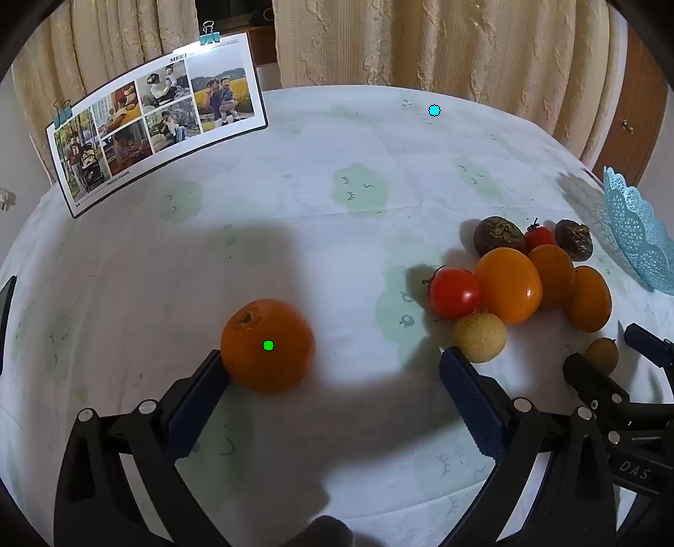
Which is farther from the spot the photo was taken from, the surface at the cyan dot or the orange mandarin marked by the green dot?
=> The surface at the cyan dot.
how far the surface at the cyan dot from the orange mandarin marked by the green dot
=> 42.5 centimeters.
